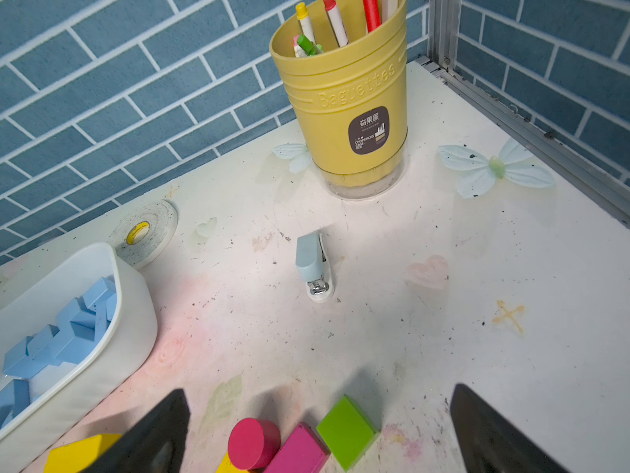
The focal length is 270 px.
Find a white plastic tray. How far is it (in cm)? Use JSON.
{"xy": [129, 342], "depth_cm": 26.9}
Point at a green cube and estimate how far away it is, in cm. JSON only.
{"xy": [347, 431], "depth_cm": 18.1}
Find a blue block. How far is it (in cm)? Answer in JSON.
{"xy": [71, 343], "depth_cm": 31.0}
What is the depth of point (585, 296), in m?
0.209
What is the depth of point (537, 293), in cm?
21.9
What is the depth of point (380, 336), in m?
0.238
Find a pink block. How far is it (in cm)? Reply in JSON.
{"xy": [302, 455], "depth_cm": 19.3}
